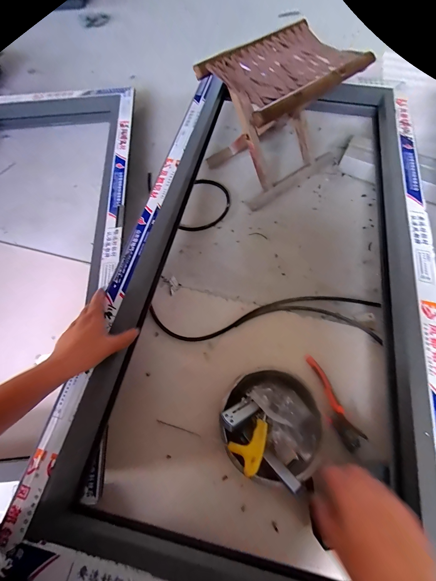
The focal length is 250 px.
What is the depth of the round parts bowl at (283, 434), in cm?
45.7
